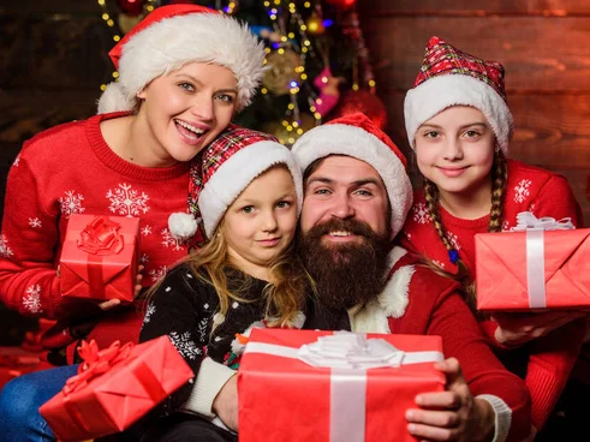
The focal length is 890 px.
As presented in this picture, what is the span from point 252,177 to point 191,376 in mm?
691

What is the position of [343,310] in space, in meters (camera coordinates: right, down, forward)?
(0.13, 0.25, 2.46)

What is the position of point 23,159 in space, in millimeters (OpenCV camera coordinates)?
(-819, -187, 2687)

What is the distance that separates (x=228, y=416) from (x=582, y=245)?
890 mm

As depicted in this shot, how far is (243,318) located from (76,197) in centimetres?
70

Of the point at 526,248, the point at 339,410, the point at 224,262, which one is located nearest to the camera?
the point at 339,410

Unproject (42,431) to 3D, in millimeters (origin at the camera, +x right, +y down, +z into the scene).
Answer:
(-636, 532, 2247)

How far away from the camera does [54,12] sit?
427 centimetres

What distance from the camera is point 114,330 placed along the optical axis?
8.32ft

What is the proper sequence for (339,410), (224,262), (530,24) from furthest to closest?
(530,24) → (224,262) → (339,410)

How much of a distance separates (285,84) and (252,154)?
1.14 metres

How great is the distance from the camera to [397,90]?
4.22 meters

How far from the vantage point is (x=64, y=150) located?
2.67m

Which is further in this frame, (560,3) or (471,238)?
(560,3)

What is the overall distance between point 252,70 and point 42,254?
857 millimetres

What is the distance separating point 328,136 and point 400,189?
0.85ft

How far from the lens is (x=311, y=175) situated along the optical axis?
8.32 feet

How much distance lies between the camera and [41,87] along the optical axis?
432cm

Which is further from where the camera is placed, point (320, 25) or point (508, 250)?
point (320, 25)

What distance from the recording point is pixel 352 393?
1691 mm

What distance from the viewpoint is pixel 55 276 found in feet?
8.30

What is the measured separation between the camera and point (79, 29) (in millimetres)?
4264
